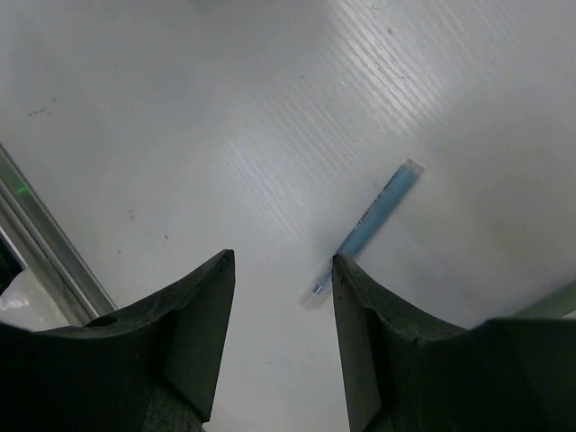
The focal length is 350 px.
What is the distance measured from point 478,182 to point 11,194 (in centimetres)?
41.7

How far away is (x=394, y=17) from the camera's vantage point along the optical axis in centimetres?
18.9

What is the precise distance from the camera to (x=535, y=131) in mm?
177

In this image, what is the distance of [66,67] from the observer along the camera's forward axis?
28.3 centimetres

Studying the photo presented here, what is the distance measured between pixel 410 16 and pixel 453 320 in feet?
0.576

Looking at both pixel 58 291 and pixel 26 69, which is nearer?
pixel 26 69

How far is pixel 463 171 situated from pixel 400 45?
7.7 centimetres

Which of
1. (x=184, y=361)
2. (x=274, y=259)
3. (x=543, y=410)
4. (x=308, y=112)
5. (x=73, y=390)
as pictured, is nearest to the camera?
(x=543, y=410)

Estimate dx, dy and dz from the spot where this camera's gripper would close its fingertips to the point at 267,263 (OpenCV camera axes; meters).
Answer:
(-0.014, 0.016, 0.104)

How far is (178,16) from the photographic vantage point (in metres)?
0.236

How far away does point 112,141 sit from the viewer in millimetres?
282

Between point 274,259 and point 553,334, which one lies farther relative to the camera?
point 274,259

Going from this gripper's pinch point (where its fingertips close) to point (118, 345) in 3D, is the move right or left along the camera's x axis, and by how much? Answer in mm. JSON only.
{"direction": "left", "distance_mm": 22}

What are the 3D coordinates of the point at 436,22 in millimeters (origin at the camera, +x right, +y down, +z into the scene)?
(74, -99, 182)

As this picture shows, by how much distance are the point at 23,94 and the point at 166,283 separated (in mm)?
210

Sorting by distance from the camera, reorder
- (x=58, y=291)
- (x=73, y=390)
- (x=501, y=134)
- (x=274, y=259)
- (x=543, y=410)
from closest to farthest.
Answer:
(x=543, y=410), (x=73, y=390), (x=501, y=134), (x=274, y=259), (x=58, y=291)

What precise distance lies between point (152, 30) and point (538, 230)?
275mm

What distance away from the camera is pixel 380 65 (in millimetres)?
197

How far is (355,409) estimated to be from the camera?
0.093 meters

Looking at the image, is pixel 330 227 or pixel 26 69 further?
pixel 26 69

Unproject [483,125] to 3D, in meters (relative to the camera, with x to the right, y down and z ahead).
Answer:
(0.099, -0.046, 0.185)

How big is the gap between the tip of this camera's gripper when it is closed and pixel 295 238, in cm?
9.1

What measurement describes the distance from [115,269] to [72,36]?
0.635 feet

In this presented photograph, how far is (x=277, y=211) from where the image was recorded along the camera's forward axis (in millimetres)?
241

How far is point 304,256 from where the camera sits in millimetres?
241

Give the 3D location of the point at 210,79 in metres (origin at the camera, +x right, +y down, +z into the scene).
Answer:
(-0.058, -0.090, 0.238)

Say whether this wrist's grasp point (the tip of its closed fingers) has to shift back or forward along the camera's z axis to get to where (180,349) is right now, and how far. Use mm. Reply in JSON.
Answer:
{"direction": "back", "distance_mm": 67}
